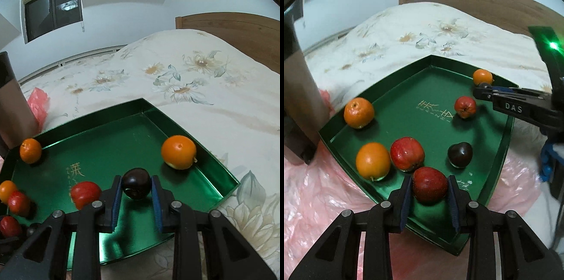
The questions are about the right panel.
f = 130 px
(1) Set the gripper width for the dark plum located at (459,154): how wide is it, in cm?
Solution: 2.6
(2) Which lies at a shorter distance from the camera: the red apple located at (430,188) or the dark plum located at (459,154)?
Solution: red apple
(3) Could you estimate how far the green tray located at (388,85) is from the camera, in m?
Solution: 0.221
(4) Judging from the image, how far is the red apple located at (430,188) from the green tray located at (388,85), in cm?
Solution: 20.2
